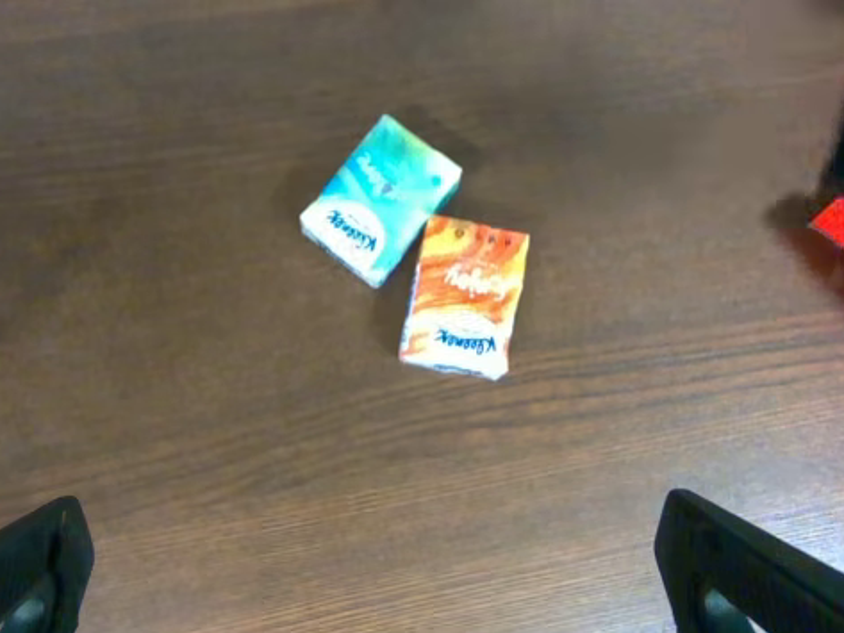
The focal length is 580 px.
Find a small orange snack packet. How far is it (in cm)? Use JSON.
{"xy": [473, 255], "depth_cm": 29.2}
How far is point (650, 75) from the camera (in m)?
0.36
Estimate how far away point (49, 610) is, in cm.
8.4
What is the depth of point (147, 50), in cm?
33.7
